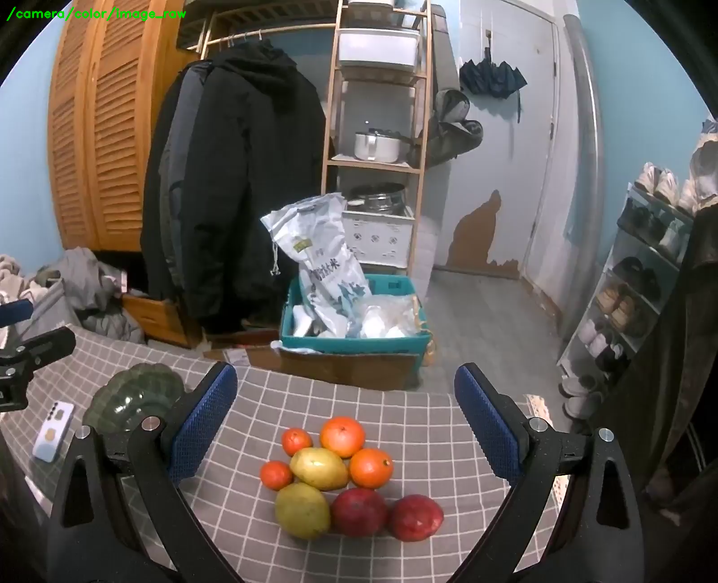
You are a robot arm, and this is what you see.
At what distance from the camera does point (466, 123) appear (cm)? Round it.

~69 centimeters

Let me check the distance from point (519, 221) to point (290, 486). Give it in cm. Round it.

~186 centimeters

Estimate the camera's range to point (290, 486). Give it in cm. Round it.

~27 centimeters

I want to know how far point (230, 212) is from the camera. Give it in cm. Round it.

~61 centimeters

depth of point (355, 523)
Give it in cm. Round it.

~24 centimeters

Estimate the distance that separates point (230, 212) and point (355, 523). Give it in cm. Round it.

~66 centimeters

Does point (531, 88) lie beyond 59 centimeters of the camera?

Yes

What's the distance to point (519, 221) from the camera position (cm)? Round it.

~152 centimeters

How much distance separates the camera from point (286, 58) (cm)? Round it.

~64 centimeters

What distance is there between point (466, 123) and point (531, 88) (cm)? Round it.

~107 centimeters

